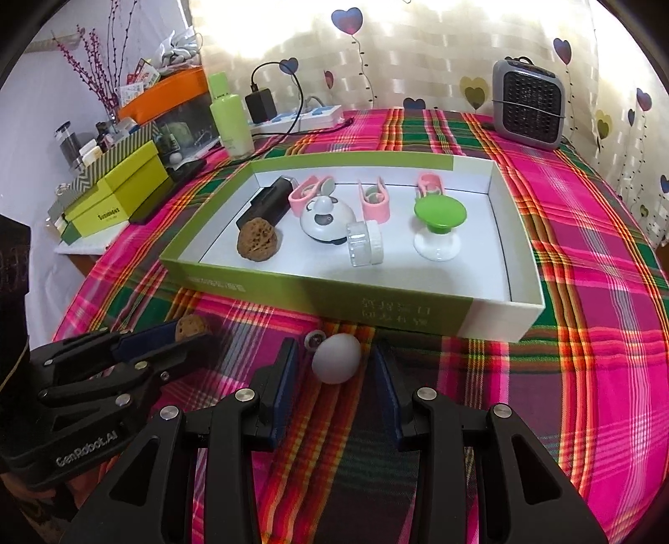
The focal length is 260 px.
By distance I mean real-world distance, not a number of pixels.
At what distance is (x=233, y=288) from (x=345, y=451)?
11.4 centimetres

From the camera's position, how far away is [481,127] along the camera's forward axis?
0.316m

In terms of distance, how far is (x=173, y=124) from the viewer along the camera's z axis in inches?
17.03

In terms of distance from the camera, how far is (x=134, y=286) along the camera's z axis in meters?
0.210

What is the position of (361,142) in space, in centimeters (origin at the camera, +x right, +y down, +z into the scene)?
(3.9, -18.7, 31.1)

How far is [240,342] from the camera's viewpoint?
5.78 inches

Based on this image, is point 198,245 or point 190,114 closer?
point 198,245

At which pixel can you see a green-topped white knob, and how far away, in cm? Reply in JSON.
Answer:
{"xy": [439, 221], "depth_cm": 13.7}

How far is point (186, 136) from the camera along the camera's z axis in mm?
469

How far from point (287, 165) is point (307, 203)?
80 mm

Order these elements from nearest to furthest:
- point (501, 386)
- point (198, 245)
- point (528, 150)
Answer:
point (501, 386)
point (198, 245)
point (528, 150)

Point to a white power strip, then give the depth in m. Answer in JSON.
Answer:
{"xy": [304, 119], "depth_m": 0.376}

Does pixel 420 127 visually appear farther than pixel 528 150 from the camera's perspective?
Yes

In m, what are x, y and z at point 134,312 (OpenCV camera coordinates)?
(-0.182, 0.029, 0.186)

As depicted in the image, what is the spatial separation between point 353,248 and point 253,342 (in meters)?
0.082

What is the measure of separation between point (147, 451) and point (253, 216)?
7.00 inches

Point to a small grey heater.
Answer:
(528,109)

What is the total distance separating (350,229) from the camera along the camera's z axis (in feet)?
0.498

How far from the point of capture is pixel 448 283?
145mm

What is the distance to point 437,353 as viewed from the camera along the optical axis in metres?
0.119
